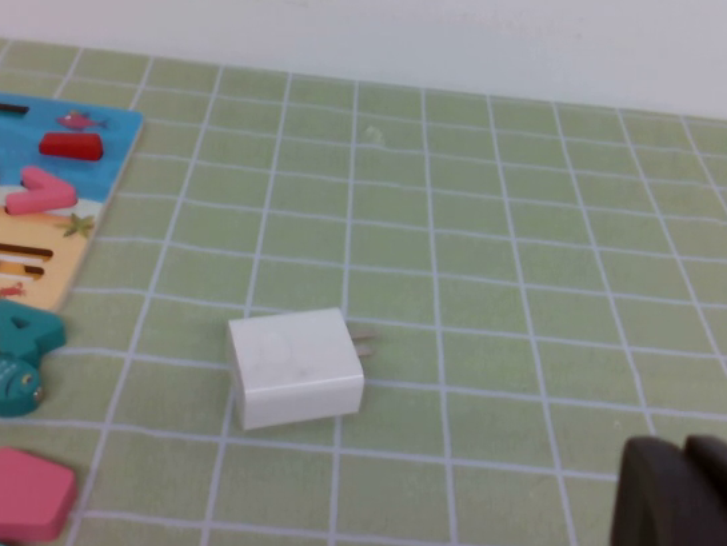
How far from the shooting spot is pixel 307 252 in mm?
430

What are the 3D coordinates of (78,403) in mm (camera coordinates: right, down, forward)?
(-120, 55, 340)

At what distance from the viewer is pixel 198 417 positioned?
13.51 inches

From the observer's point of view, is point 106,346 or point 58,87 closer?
point 106,346

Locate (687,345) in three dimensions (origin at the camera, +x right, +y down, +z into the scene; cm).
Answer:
(16.6, 3.7, 42.0)

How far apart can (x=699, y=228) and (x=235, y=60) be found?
325 millimetres

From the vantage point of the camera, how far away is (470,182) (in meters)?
0.50

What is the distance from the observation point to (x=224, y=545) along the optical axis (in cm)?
30.5

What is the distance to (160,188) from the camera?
452 millimetres

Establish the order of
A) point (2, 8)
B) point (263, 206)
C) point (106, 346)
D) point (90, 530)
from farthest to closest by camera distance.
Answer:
point (2, 8) → point (263, 206) → point (106, 346) → point (90, 530)

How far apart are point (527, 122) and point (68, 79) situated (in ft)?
1.01

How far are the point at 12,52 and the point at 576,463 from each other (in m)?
0.44

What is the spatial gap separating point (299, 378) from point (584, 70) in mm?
356

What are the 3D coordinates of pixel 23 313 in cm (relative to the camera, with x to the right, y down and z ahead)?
(-15.1, 1.8, 35.8)

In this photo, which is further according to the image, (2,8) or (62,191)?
(2,8)

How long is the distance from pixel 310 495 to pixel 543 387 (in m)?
0.13

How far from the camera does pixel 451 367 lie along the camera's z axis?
385 mm

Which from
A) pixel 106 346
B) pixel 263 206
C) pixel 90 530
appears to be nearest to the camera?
pixel 90 530

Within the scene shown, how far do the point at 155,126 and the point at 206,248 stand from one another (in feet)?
0.39

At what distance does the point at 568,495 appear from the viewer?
34.3cm

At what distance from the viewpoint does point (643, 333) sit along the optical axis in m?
0.42

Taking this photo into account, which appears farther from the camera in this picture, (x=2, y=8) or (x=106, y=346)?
(x=2, y=8)

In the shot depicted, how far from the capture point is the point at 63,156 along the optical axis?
1.495ft
